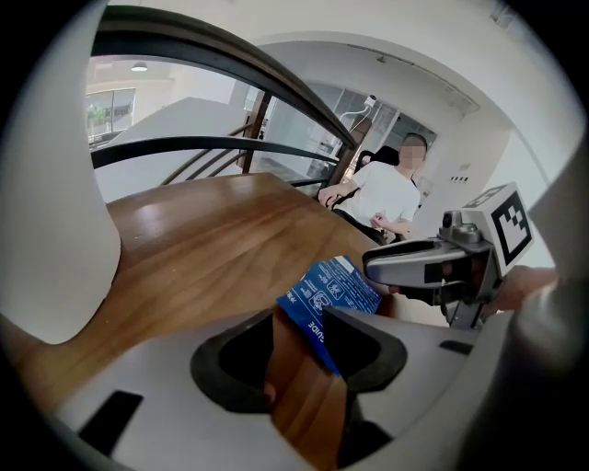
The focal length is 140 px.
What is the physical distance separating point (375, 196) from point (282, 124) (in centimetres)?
376.9

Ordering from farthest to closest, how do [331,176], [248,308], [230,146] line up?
1. [331,176]
2. [230,146]
3. [248,308]

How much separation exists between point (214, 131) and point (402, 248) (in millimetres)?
2151

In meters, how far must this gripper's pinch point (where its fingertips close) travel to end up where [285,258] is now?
0.06

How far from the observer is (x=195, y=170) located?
4.727ft

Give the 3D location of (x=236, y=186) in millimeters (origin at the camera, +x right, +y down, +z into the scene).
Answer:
(-117, -99, 246)

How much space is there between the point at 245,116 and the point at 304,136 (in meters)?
2.10

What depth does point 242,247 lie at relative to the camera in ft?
0.49

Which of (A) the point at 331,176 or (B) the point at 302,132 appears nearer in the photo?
(A) the point at 331,176

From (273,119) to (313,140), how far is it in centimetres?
116.8

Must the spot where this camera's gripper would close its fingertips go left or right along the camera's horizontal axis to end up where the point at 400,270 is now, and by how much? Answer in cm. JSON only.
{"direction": "right", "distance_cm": 9.1}

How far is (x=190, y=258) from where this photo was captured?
113 millimetres

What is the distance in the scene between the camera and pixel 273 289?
127 mm

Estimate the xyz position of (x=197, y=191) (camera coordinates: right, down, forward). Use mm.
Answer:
(-162, -74, 190)

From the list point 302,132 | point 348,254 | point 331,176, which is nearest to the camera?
point 348,254

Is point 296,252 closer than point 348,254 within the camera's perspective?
Yes

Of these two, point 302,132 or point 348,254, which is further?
point 302,132

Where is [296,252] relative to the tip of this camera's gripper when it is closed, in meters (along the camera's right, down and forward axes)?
(-0.009, -0.034, 0.068)

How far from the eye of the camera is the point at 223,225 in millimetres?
161

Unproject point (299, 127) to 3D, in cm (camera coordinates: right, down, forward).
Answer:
(5.0, -293.7, 312.7)

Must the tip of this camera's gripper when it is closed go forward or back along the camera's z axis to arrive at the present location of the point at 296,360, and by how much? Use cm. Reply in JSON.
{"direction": "back", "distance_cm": 2.2}

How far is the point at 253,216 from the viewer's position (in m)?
0.20

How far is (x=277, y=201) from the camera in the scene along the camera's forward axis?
26.0cm

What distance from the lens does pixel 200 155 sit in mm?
1359

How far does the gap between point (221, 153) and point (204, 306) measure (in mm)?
2157

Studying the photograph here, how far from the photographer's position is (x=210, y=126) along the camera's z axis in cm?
125.5

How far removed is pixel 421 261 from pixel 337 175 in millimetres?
1282
